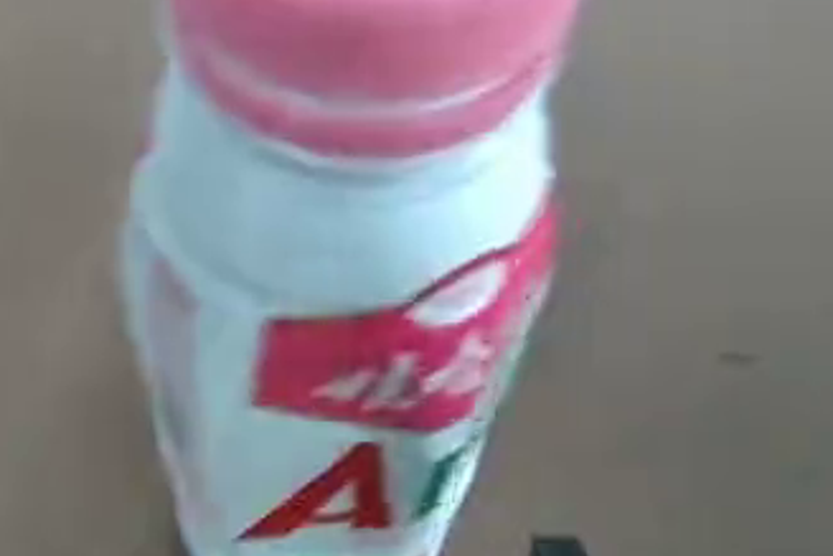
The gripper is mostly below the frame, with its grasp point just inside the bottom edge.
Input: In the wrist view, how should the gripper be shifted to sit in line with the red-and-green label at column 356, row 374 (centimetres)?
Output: Right: 1.6 cm; up: 3.8 cm
